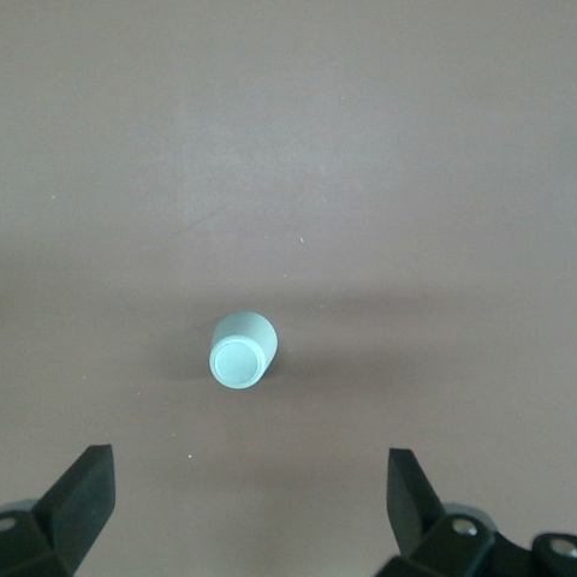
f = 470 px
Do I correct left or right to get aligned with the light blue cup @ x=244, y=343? Left.
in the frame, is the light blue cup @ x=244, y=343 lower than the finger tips No.
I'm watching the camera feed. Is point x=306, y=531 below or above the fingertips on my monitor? Below.
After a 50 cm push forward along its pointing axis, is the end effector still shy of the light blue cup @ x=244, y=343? No.
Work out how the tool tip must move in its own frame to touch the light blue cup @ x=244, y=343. Left 2.8 cm; down 2.7 cm; forward 29.7 cm.
